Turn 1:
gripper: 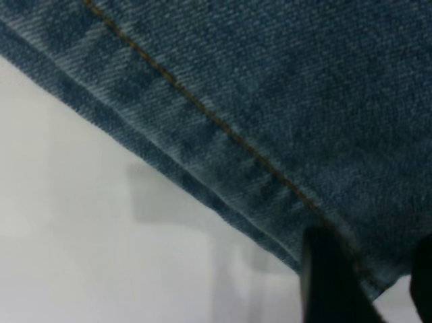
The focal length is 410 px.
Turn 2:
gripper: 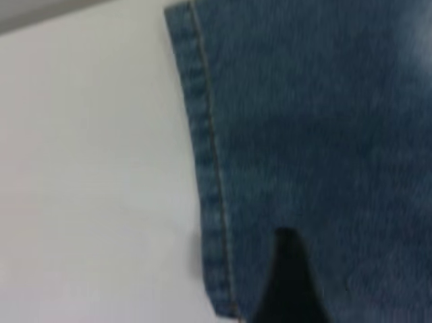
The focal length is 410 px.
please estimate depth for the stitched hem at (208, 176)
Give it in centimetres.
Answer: 23.3 centimeters.
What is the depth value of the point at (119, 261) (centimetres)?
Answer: 24.5 centimeters.
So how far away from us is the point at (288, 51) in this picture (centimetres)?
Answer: 22.1 centimeters.
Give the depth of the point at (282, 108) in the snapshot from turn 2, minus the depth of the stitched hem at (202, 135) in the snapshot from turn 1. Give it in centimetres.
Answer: 11.3 centimeters.
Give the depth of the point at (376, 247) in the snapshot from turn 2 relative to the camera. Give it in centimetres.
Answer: 20.2 centimeters.
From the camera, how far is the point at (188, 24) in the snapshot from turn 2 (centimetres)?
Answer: 23.5 centimeters.
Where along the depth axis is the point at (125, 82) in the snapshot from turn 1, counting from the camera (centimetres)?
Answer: 10.0 centimeters.
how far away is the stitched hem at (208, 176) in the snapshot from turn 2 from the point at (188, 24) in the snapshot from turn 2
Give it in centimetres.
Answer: 8.7 centimeters.
